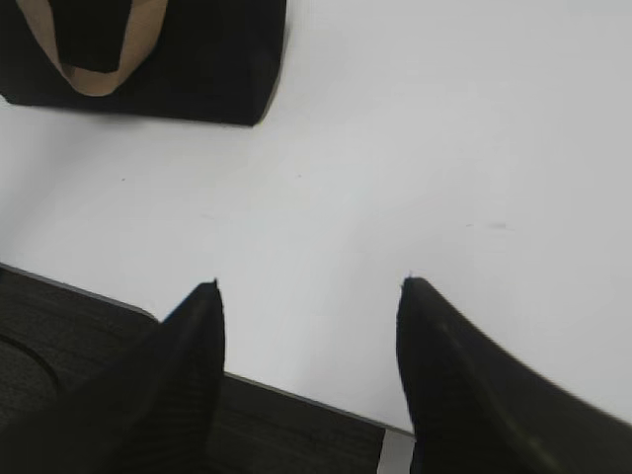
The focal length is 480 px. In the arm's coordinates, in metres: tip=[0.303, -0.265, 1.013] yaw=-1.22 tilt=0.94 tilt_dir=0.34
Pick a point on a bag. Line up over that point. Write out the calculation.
Bag: pixel (198, 59)
Where the gripper would land: (303, 427)
Offset right in the image: about -0.083 m
Offset up in the image: about 0.271 m
Image right, in the arm's axes = (cos(yaw), sin(yaw)) = (cos(-1.22), sin(-1.22)) = (0.344, -0.939)
Image up, in the arm's axes = (-sin(yaw), cos(yaw)) = (0.939, 0.344)
Move = offset right * image right + offset up * image up = -0.083 * (0.344, -0.939) + 0.271 * (0.939, 0.344) = (0.226, 0.171) m
Target = tip + move = (0.303, -0.265) + (0.226, 0.171) = (0.529, -0.094) m
Distance to move = sqrt(0.226^2 + 0.171^2) = 0.283 m
Lined up to begin with (within 0.02 m)? 0.283 >= 0.02, so no
